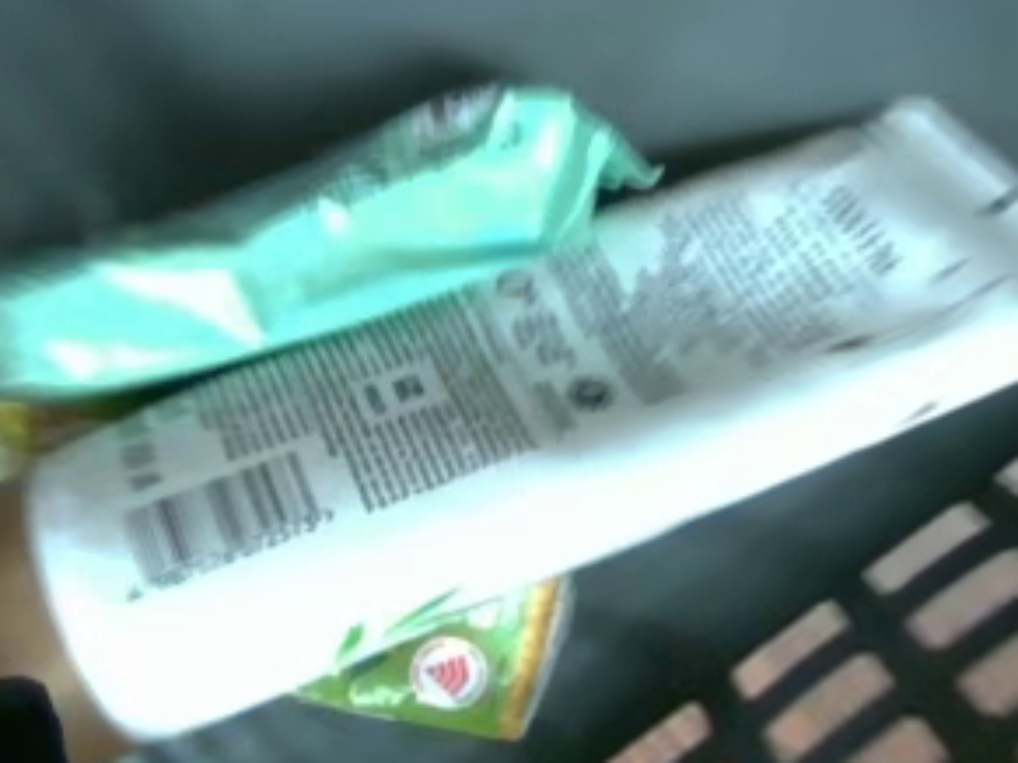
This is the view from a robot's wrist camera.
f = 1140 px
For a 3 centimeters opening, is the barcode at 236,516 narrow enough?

yes

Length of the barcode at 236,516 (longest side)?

2.5 centimeters

